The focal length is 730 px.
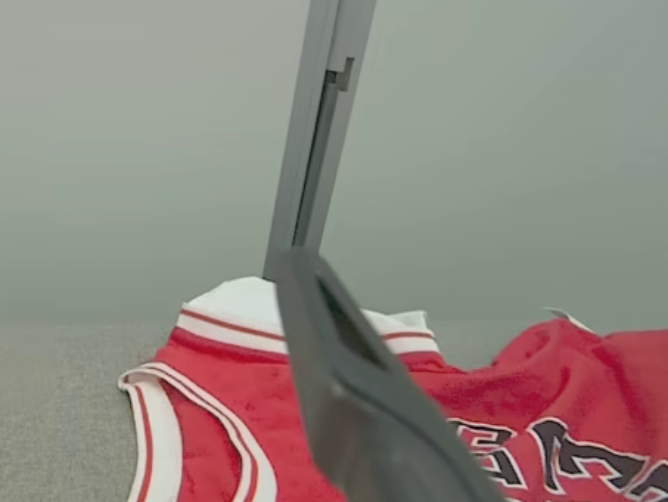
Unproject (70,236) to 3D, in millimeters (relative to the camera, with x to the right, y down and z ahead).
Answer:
(-262, -10, 708)

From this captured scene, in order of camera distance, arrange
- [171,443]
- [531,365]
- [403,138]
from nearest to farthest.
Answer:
[171,443]
[531,365]
[403,138]

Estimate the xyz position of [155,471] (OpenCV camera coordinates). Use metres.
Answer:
(-0.085, 0.107, 0.355)

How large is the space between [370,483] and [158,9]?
2.073 feet

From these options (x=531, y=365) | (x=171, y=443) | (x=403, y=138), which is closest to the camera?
(x=171, y=443)

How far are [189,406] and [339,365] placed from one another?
13.36 inches

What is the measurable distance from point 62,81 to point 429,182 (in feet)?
1.377

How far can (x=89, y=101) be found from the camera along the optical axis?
0.651 meters

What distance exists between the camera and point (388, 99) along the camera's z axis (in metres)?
0.790

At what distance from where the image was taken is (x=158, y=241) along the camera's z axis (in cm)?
75.0

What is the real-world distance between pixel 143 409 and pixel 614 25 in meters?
0.672

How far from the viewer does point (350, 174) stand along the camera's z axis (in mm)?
818

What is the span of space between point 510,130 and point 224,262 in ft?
1.126

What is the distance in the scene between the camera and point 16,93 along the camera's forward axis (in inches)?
24.42

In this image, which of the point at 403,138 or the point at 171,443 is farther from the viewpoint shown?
the point at 403,138

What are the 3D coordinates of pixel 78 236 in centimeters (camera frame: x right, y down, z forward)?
(-25.4, -1.1, 71.2)

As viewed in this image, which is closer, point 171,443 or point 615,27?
point 171,443

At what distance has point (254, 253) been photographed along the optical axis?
804mm

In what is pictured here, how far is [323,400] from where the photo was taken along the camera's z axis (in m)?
0.086

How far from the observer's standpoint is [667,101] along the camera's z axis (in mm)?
905

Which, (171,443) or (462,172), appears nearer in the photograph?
(171,443)

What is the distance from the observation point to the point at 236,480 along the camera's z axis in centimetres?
35.8

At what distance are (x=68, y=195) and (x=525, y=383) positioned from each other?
442 mm
